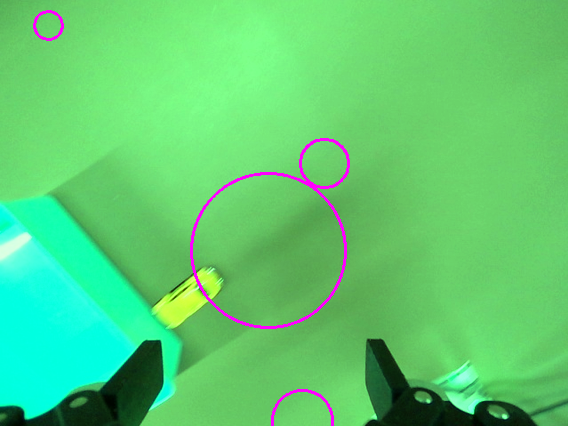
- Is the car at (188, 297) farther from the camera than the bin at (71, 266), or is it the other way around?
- the car
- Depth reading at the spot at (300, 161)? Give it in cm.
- 49.2 cm
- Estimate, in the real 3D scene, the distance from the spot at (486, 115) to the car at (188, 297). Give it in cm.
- 51.0 cm
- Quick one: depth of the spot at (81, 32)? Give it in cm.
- 43.3 cm
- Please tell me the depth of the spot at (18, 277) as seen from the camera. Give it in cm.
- 50.3 cm
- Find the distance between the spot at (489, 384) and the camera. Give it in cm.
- 61.9 cm
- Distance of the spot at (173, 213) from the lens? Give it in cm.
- 49.8 cm
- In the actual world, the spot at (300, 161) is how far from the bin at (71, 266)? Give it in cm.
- 32.3 cm
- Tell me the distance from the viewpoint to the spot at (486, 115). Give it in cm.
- 49.4 cm
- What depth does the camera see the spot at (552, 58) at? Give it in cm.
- 48.1 cm
